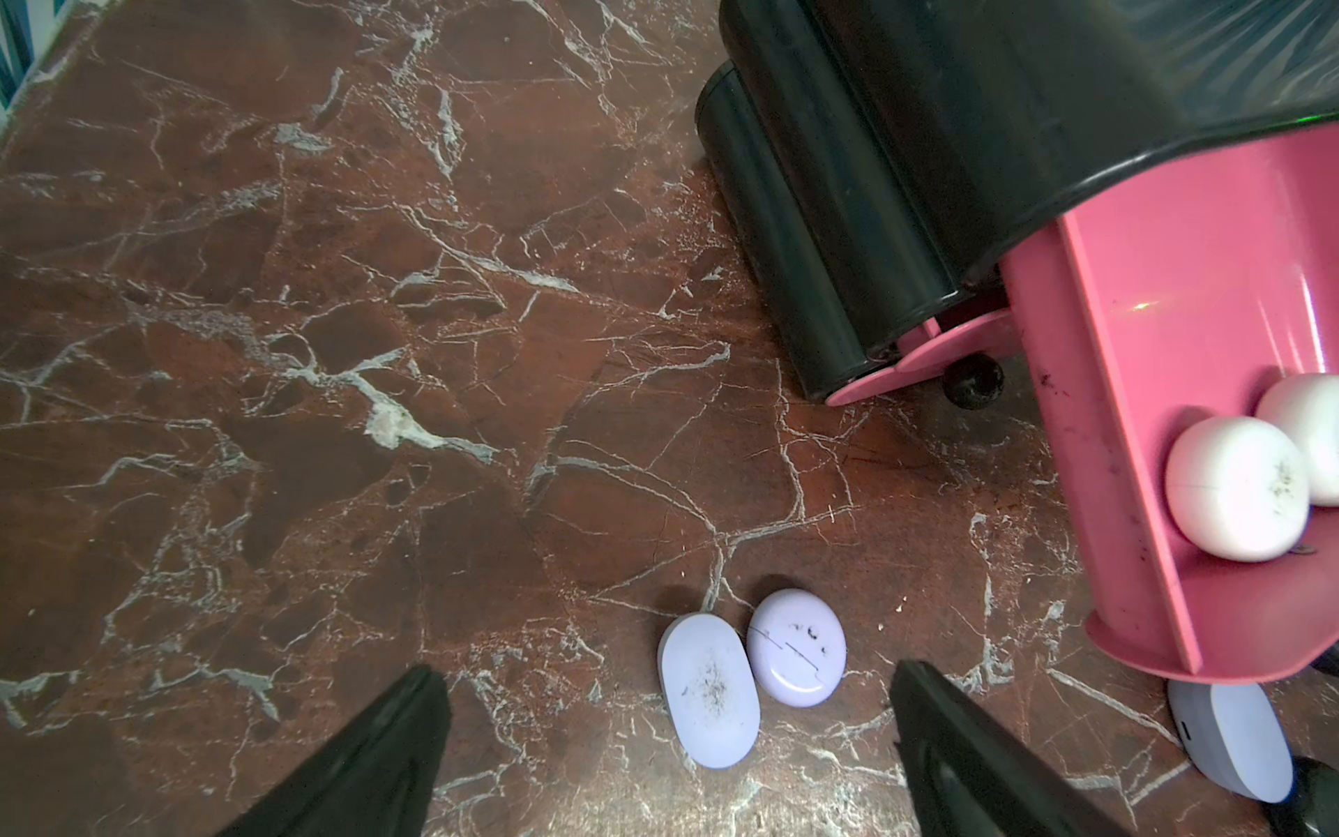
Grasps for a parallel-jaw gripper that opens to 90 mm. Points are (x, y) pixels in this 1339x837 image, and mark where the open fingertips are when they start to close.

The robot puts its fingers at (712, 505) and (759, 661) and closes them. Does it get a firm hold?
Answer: No

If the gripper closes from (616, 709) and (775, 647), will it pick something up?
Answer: Yes

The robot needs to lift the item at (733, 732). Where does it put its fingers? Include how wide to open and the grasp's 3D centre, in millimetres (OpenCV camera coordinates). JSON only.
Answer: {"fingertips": [[638, 704], [758, 657]], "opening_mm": 63, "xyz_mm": [16, 119, 227]}

